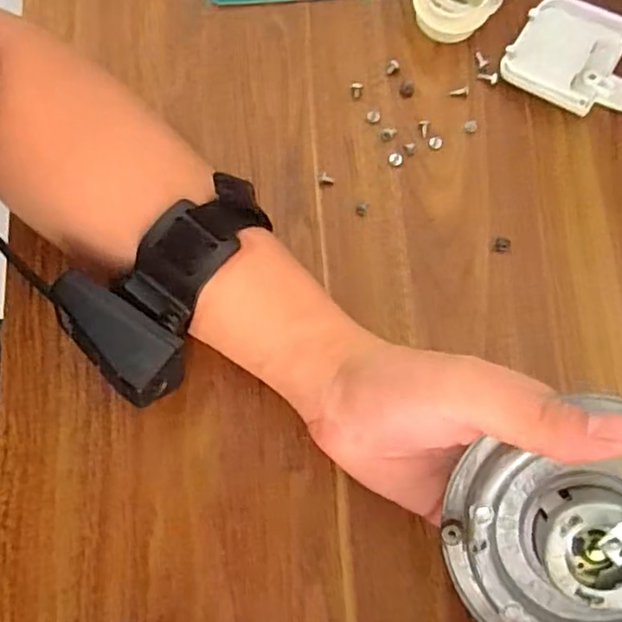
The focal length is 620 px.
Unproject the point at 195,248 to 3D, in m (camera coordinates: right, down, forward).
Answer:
(-0.052, -0.028, 0.279)

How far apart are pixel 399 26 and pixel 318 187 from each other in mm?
121

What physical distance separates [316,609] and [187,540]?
0.235ft

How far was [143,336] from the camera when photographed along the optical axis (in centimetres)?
27.4

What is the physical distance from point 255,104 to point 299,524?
0.241 m

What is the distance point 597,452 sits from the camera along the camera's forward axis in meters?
0.210

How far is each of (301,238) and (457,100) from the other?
13.1 centimetres

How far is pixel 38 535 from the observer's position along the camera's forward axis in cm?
30.1

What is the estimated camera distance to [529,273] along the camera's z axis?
0.353 metres

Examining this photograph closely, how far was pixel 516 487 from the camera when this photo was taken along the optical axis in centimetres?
24.9

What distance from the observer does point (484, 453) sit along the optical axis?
0.814 ft

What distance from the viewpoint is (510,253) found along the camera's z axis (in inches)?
13.94

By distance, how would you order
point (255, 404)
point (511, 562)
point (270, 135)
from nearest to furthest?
1. point (511, 562)
2. point (255, 404)
3. point (270, 135)

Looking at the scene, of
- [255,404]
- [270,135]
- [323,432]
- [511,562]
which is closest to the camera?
[511,562]

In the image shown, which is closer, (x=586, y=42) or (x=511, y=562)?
(x=511, y=562)

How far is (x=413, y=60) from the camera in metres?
0.386

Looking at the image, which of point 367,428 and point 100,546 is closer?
point 367,428

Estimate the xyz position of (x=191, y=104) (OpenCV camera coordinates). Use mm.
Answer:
(-71, -122, 370)

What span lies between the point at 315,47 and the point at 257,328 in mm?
209

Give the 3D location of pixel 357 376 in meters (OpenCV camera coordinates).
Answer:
(0.019, 0.027, 0.253)

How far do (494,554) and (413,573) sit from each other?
0.237 feet

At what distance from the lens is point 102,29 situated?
15.49 inches

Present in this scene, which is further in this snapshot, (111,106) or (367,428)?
(111,106)
